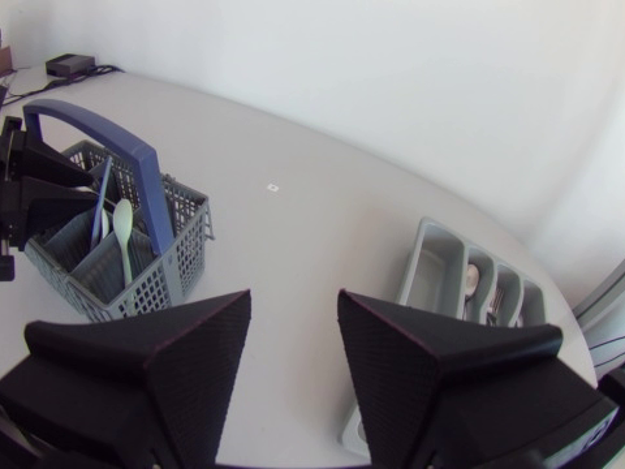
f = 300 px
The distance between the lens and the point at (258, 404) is 26.2 cm.
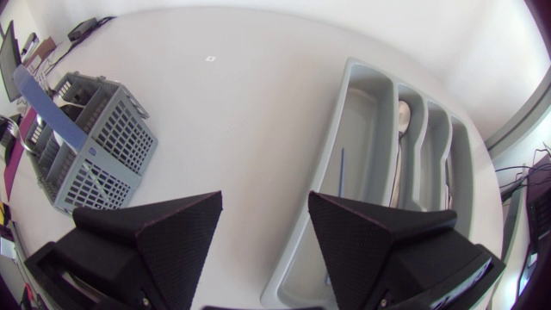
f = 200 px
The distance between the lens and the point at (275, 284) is 15.0 cm.
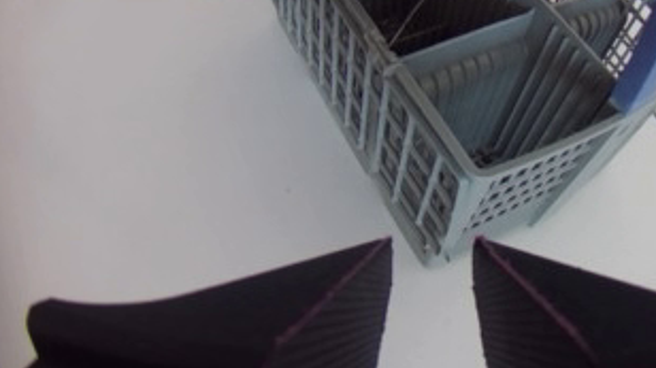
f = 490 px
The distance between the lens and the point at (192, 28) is 33.2 cm.
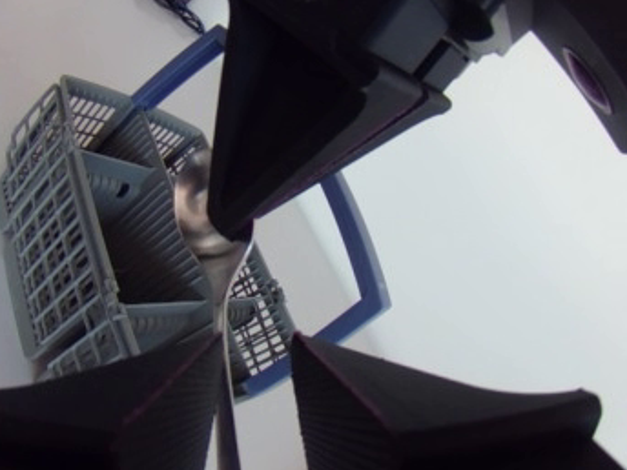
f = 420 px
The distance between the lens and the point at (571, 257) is 63.7 cm.
